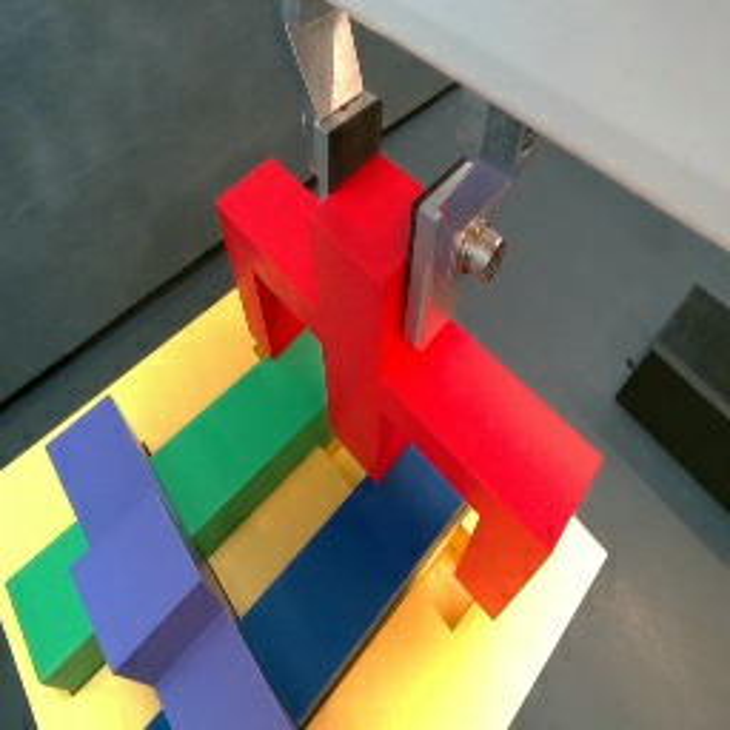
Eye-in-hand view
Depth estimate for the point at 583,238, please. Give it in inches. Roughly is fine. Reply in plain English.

Somewhere near 16 inches.

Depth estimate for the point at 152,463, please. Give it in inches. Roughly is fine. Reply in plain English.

Somewhere near 8 inches.

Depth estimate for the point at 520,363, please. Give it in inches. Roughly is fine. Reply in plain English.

Somewhere near 13 inches.

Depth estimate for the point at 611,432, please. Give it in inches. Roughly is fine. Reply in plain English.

Somewhere near 12 inches.

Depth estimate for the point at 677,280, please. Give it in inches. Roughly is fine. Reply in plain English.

Somewhere near 15 inches.

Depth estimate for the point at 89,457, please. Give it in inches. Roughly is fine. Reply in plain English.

Somewhere near 7 inches.

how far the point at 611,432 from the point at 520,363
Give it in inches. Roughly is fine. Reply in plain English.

Straight line: 3 inches.

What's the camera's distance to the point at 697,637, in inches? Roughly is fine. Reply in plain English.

The camera is 10 inches from the point at 697,637.

